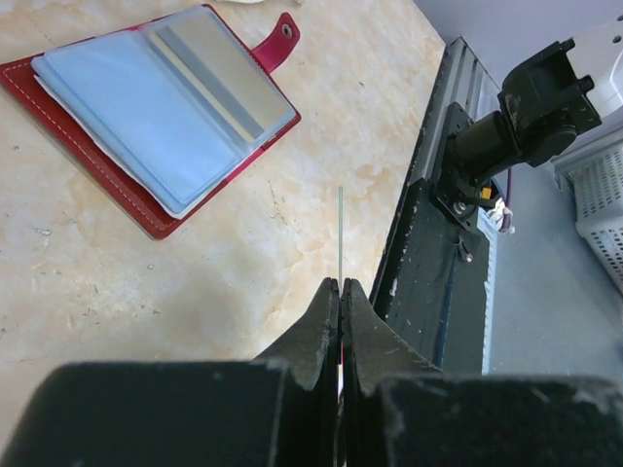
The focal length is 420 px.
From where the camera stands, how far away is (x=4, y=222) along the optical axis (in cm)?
17.9

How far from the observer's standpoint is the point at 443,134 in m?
0.471

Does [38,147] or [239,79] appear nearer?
[38,147]

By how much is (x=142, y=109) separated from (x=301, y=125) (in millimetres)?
128

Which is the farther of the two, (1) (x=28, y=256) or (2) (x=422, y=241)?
(2) (x=422, y=241)

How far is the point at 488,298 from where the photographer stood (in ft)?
1.332

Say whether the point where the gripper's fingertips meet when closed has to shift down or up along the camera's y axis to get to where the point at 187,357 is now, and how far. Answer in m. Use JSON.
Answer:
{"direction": "down", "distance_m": 0.040}

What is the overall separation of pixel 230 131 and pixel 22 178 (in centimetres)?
11.3

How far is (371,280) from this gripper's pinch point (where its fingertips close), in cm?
16.8

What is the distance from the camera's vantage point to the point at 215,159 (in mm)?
250

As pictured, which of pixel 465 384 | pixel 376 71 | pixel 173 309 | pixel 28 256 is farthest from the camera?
pixel 376 71

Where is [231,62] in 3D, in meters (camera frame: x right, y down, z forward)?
(-0.054, -0.115, 0.287)

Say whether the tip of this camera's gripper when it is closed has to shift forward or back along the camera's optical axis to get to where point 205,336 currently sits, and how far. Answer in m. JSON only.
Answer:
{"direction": "forward", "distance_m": 0.066}

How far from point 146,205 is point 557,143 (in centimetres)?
36.3

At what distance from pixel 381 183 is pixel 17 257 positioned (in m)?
0.269

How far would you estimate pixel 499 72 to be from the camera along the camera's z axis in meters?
0.694

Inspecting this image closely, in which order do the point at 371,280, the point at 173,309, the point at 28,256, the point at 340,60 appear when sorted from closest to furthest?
1. the point at 28,256
2. the point at 173,309
3. the point at 371,280
4. the point at 340,60

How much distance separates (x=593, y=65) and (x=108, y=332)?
0.411 m

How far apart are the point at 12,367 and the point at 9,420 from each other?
0.019 metres

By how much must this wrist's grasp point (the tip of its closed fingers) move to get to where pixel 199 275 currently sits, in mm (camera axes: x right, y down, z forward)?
(-69, 3, 76)

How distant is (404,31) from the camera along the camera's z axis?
53.2cm

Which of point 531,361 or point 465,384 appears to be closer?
point 465,384

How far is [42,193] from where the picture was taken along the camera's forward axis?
192 mm

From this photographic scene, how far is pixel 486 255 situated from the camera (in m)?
0.436

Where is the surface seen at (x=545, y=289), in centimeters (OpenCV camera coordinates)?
(29.9, 7.1, 51.4)

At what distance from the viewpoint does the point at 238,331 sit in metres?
0.228

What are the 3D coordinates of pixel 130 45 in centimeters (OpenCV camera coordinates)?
(-10.0, -10.5, 23.9)
